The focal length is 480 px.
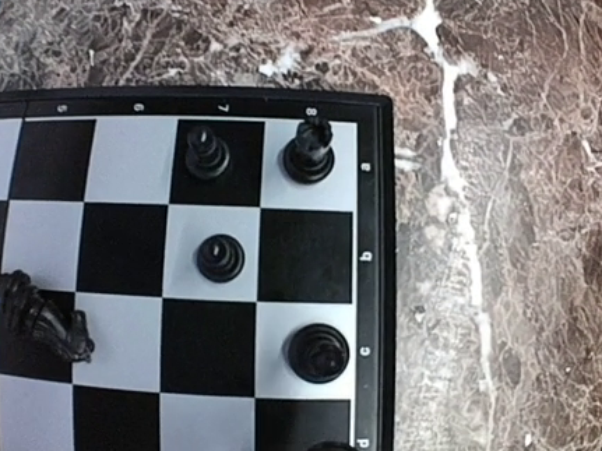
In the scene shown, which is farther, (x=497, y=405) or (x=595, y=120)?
(x=595, y=120)

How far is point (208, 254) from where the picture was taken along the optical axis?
152 mm

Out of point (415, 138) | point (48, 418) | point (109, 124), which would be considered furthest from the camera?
point (415, 138)

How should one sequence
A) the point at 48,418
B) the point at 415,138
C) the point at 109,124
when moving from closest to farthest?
the point at 48,418 → the point at 109,124 → the point at 415,138

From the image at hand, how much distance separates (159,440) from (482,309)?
128 millimetres

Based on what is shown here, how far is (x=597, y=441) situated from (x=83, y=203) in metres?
0.230

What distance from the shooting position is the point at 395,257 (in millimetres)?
162

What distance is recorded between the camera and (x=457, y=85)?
19.4 cm

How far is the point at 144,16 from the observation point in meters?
0.192

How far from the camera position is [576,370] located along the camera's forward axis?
0.566ft

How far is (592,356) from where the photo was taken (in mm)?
174

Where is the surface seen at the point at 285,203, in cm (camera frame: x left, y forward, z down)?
(0.5, 16.2, -0.8)

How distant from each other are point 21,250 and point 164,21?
0.112m

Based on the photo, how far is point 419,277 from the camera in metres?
0.177

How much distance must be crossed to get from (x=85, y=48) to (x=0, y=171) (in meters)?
0.067

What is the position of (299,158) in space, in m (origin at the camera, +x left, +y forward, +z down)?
(0.001, 0.155, -0.022)

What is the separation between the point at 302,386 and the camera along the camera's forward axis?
0.150 m

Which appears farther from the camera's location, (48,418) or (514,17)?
(514,17)

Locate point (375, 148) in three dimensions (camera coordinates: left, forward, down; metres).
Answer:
(-0.026, 0.168, -0.027)

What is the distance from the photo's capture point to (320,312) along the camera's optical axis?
156mm

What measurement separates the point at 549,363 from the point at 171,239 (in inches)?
6.10

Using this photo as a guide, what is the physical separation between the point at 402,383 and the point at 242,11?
166 millimetres

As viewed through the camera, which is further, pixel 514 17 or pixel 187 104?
pixel 514 17
